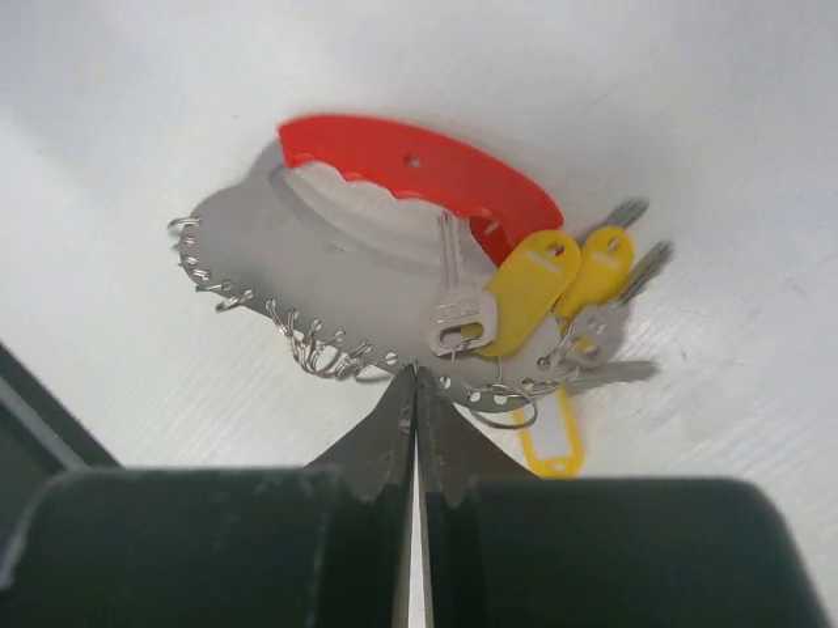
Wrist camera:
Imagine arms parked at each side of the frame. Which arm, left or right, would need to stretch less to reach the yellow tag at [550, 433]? right
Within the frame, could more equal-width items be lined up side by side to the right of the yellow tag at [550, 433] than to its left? no
